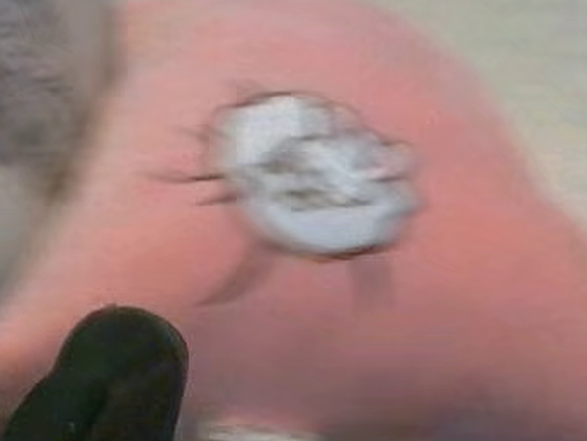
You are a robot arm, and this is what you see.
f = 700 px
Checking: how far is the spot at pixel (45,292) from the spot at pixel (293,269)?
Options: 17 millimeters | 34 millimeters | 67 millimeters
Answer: 67 millimeters
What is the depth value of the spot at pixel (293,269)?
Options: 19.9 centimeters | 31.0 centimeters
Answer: 19.9 centimeters
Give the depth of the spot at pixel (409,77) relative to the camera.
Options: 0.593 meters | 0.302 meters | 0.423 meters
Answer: 0.302 meters
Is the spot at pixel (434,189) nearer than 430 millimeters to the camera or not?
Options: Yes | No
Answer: Yes
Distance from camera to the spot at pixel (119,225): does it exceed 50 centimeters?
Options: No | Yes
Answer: No
